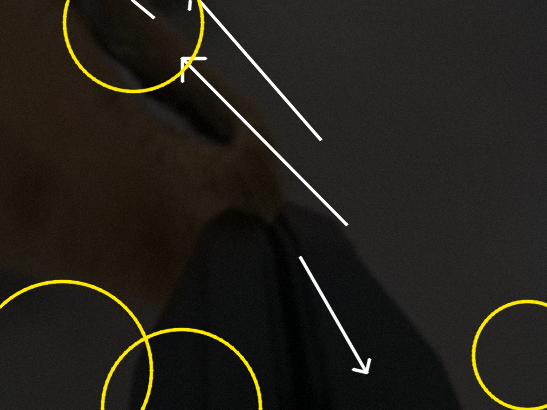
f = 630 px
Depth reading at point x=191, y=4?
21.7 centimeters

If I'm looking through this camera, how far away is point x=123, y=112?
9.7 centimeters

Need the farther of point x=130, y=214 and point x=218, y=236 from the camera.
point x=130, y=214

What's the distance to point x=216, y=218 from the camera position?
8.6 centimeters

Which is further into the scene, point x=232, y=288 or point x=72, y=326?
point x=72, y=326

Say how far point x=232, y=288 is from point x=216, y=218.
1.7 centimeters

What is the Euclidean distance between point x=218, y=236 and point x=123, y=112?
3.0 centimeters

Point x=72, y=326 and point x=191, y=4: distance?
12.3 centimeters

